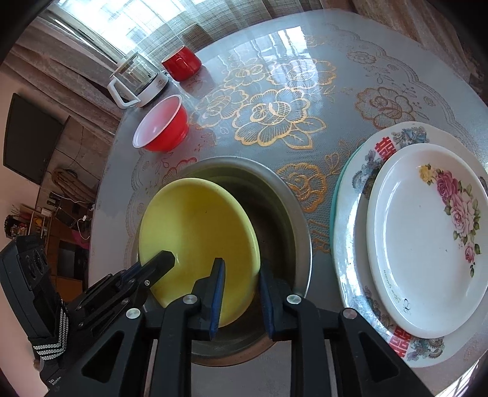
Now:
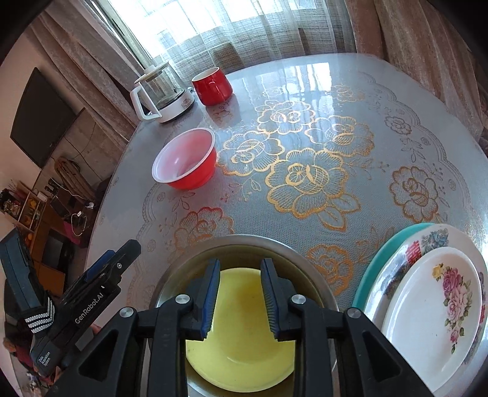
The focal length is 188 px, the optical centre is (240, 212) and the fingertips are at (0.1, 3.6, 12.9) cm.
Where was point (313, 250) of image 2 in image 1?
[282, 171]
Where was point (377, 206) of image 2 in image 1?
[343, 123]
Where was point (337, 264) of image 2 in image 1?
[309, 179]
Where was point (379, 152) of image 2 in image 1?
[342, 80]
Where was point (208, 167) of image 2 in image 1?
[180, 125]
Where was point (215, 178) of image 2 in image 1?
[189, 135]
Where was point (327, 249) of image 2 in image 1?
[296, 167]
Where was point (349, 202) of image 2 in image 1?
[313, 124]
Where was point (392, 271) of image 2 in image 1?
[363, 167]
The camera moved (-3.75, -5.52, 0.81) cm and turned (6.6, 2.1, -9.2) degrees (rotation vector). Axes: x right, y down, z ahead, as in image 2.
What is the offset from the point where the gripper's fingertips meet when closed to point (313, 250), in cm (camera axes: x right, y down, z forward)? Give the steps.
Same point in image 1: (282, 171)
Lens distortion: too large to triangulate
Depth ~ 18.8 cm
Right of the camera ~ 7.9 cm
Down from the camera ~ 4.1 cm
From the fingertips = (right, down, depth) - fingertips = (7.9, 4.1, 18.8) - (0.1, 3.6, 12.9) = (7.8, 0.5, 5.9) cm
Between the fingers? no
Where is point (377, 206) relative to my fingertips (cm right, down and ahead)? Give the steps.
Same point in image 1: (343, 123)
Lens distortion: too large to triangulate
Depth ~ 18.1 cm
Right of the camera ~ 16.4 cm
Down from the camera ~ -0.8 cm
From the fingertips = (right, down, depth) - fingertips = (16.4, -0.8, 18.1) - (0.1, 3.6, 12.9) = (16.3, -4.4, 5.2) cm
Between the fingers? no
